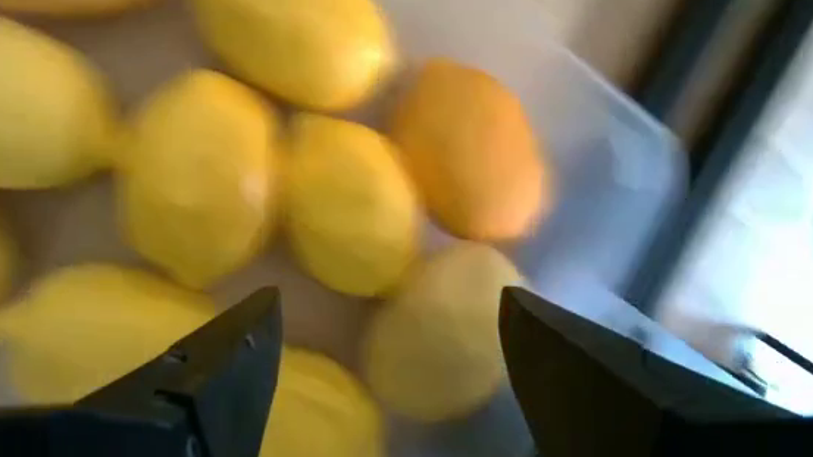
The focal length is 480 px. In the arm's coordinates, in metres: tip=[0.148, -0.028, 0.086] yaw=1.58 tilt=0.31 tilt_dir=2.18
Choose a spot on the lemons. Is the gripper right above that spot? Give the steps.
Lemons: pixel (343, 204)
Where the gripper would land: (340, 252)
Gap right in the picture ≈ 0.002 m
Gap up in the picture ≈ 0.016 m
Picture right, in the arm's axes = (cos(yaw), sin(yaw)) = (cos(1.58), sin(1.58)) = (-0.009, 1.000)
Picture up, in the arm's axes = (-sin(yaw), cos(yaw)) = (-1.000, -0.009)
Move = gap right × picture right + gap up × picture up = 0.002 × (-0.009, 1.000) + 0.016 × (-1.000, -0.009) = (-0.016, 0.002) m
New position = tip + move = (0.148, -0.028) + (-0.016, 0.002) = (0.132, -0.026) m
Length of the move = √((-0.016)² + 0.002²) = 0.016 m
Lined up (within 0.02 m)? 0.016 < 0.02, so yes
